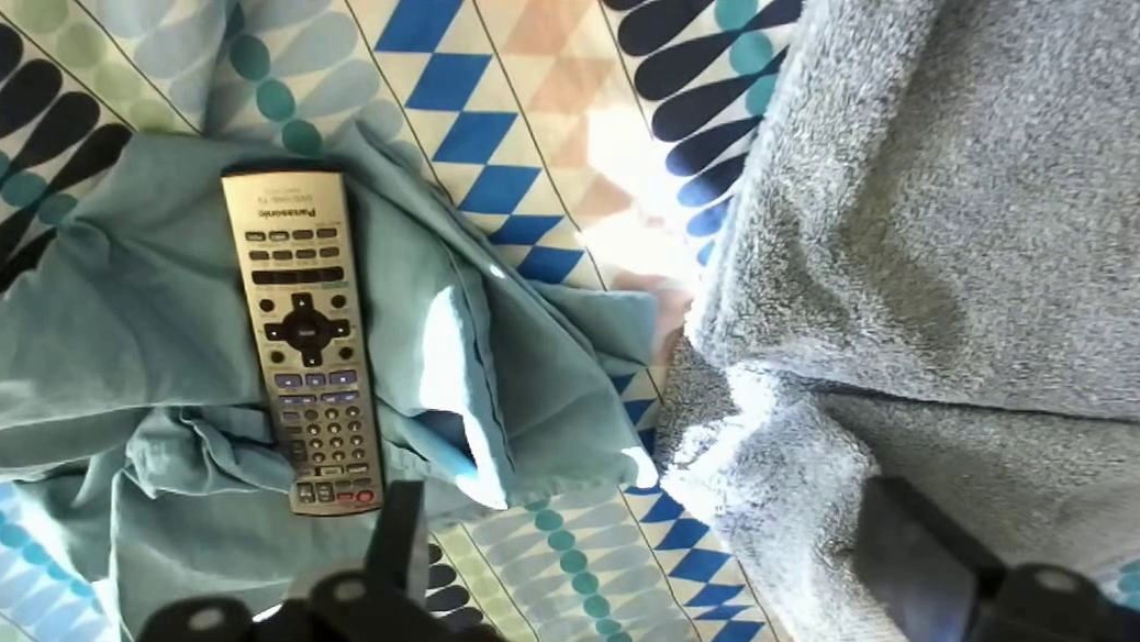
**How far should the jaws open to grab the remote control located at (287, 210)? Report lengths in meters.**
~0.05 m

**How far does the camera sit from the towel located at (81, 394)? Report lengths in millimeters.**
~339 mm

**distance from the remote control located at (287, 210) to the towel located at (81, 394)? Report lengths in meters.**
~0.12 m

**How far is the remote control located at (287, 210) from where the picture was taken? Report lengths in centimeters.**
~34 cm

